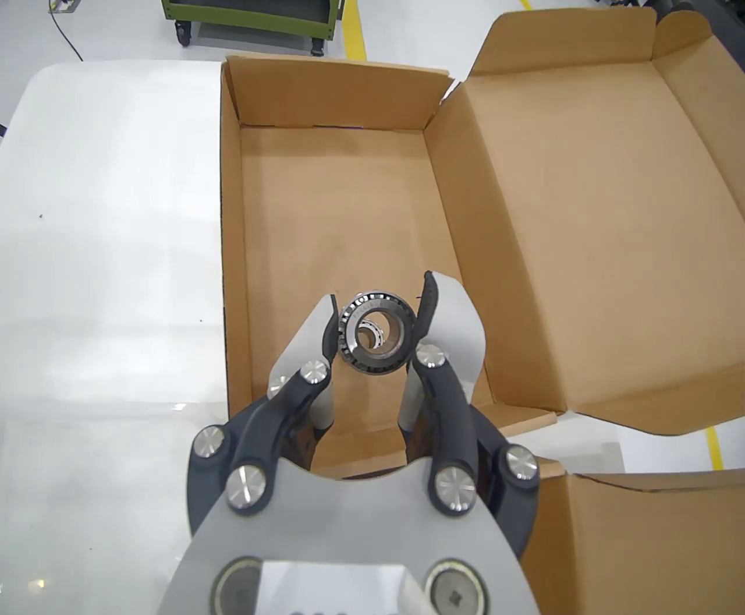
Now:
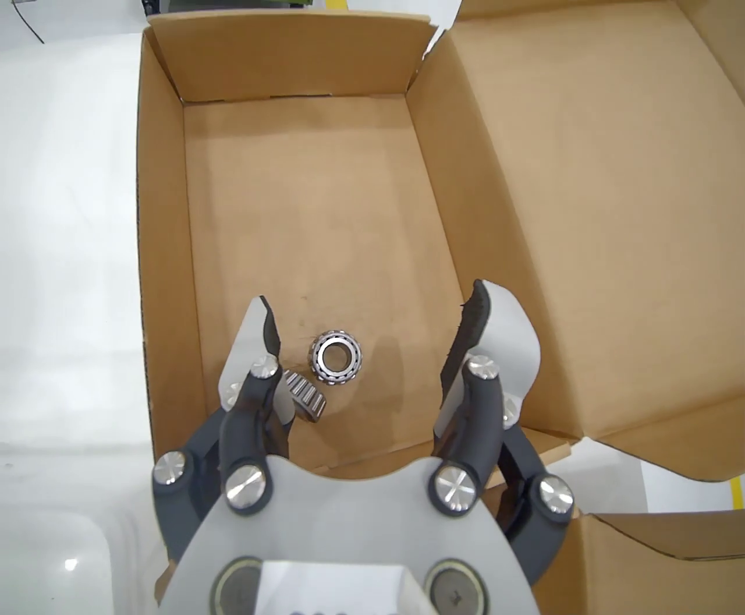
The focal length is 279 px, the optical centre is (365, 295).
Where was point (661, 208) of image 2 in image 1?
[631, 230]
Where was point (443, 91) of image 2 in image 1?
[456, 131]
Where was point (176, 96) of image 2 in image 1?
[237, 120]
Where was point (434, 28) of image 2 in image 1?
[451, 80]
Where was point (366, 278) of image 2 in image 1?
[387, 278]
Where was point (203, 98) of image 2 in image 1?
[258, 123]
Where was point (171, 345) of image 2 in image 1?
[234, 317]
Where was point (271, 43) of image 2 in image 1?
[321, 84]
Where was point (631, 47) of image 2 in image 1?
[612, 101]
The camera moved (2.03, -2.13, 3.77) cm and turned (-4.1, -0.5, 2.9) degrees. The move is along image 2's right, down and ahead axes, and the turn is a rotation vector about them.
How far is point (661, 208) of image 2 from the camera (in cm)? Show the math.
In image 1: (631, 230)
Lens distortion: too large to triangulate
Estimated depth ≈ 15.8 cm
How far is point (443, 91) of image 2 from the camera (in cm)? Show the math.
In image 1: (456, 131)
Lens distortion: small
With the camera's turn undone = (456, 131) rotated by (4.1, 0.5, -2.9) degrees = (454, 98)
Parallax in x = 454 − 443 = 11 px
Pixels from centre = 454 − 365 = 89 px
Depth = (focal length × move right − pixels from centre × move ahead) ÷ parallax = (279 × 2.03 − 89 × 3.77) ÷ 11 = (566.37 − 335.53) ÷ 11 = 230.84 ÷ 11 = 21.0 cm
